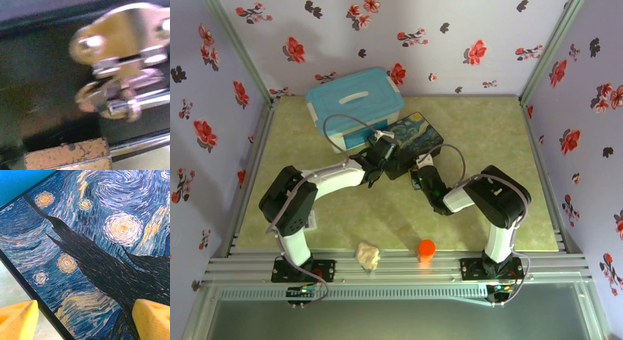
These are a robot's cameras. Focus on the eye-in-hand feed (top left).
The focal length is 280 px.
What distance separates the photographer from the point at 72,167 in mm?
81

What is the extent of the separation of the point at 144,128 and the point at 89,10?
57 mm

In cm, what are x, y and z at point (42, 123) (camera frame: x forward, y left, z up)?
(7.9, 1.2, -1.1)

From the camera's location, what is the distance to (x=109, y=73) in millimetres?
65

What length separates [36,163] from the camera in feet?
0.269

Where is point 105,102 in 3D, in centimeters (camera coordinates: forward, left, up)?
(7.4, -0.6, -0.5)

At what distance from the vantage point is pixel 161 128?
101mm

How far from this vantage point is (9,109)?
70 mm

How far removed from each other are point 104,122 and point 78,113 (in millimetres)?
11

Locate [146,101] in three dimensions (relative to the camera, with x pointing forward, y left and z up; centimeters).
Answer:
(7.7, -1.8, -0.5)

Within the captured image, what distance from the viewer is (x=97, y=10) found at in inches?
2.09

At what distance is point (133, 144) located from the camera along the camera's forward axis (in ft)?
0.323

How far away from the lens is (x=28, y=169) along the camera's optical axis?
8.1 centimetres

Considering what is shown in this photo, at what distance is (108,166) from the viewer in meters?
0.084
